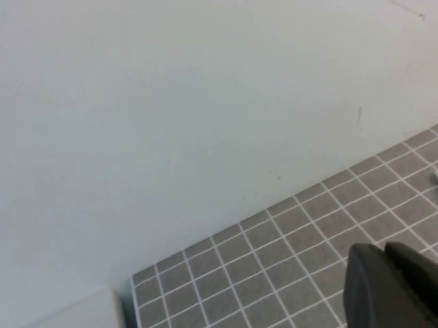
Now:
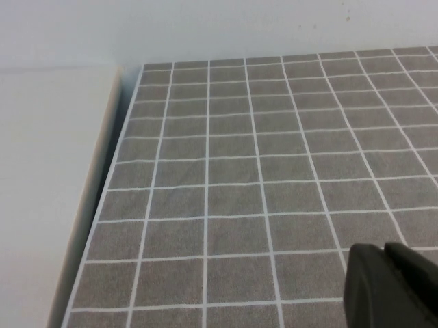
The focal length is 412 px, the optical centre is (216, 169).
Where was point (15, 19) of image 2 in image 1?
[13, 296]
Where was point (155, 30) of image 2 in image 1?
[131, 251]
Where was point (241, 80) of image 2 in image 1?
[218, 267]
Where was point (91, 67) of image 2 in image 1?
[88, 298]
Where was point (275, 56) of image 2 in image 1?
[234, 224]
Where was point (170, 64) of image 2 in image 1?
[153, 268]
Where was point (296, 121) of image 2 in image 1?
[277, 305]
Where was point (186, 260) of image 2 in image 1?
out of view
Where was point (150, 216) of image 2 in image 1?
out of view
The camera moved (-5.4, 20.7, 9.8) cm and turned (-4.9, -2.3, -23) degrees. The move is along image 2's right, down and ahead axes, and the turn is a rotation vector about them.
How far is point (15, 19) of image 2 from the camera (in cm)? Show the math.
Same point in image 1: (13, 296)
Lens distortion: small
Without the rotation = (13, 296) rotated by (4.9, 2.3, 23) degrees = (10, 175)
Disparity in y = 175 − 19 = 156 px
Pixels from centre = 175 − 169 = 6 px
Depth = (focal length × move down − pixels from centre × move ahead) ÷ disparity = (412 × 20.7 − 6 × 9.8) ÷ 156 = (8528.4 − 58.8) ÷ 156 = 8469.6 ÷ 156 = 54.3 cm
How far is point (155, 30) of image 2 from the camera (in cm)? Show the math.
Same point in image 1: (131, 251)
Lens distortion: small
Without the rotation = (131, 251) rotated by (4.9, 2.3, 23) degrees = (131, 180)
Disparity in y = 180 − 30 = 150 px
Pixels from centre = 180 − 169 = 11 px
Depth = (focal length × move down − pixels from centre × move ahead) ÷ disparity = (412 × 20.7 − 11 × 9.8) ÷ 150 = (8528.4 − 107.8) ÷ 150 = 8420.6 ÷ 150 = 56.1 cm
